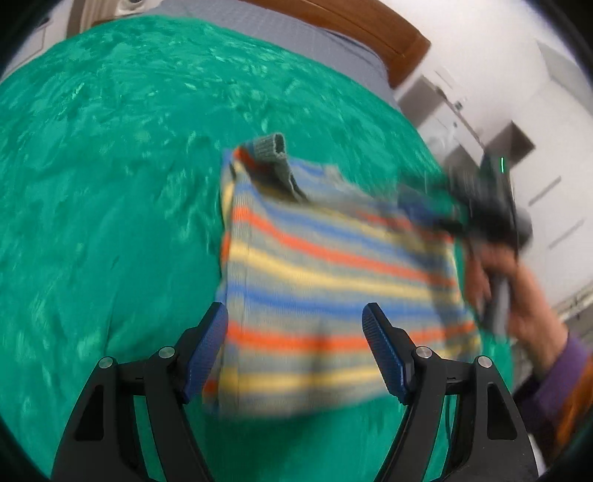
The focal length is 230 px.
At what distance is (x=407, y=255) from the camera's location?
0.874ft

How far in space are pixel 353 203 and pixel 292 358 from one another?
185 mm

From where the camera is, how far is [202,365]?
3.10 inches

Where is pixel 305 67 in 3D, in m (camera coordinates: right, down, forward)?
(0.037, -0.564, 0.560)

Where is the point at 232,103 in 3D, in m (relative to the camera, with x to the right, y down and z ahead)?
(-0.086, -0.202, 0.270)

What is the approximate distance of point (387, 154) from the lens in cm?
43.6

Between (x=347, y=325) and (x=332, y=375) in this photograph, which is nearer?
(x=332, y=375)

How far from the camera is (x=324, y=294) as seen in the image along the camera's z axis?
18.2 cm

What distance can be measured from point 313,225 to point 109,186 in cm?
19.0

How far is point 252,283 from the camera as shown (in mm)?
157

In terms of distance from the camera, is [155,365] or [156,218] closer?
[155,365]

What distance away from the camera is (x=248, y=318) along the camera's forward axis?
145 mm

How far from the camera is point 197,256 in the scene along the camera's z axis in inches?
6.17

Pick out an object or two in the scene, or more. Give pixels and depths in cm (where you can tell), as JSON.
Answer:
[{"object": "grey striped sheet", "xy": [297, 26]}, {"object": "striped knit garment", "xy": [333, 281], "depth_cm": 19.4}, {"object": "grey ribbed cuff", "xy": [268, 148]}, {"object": "purple sleeve", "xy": [555, 374]}, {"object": "green bedspread", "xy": [104, 192], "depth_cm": 13.7}, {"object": "wooden headboard", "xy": [370, 26]}]

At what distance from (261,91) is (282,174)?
0.771ft

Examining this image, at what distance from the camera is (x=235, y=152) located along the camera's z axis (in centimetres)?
21.3

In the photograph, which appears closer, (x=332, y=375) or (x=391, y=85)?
(x=332, y=375)

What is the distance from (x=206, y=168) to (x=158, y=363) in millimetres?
179
